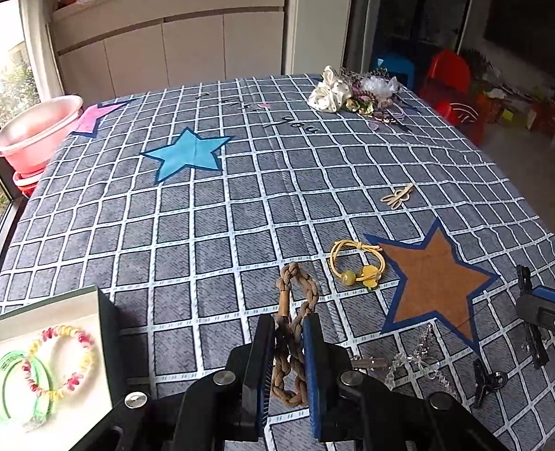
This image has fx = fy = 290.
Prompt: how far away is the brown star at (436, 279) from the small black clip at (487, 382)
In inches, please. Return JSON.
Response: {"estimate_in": 4.4}

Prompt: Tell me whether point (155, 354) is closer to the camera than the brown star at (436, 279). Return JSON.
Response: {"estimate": true}

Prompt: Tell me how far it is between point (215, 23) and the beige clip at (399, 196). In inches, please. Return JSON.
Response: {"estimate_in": 49.7}

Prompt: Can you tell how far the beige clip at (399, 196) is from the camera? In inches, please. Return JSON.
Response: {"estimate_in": 12.5}

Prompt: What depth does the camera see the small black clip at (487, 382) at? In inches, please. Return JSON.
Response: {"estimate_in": 6.2}

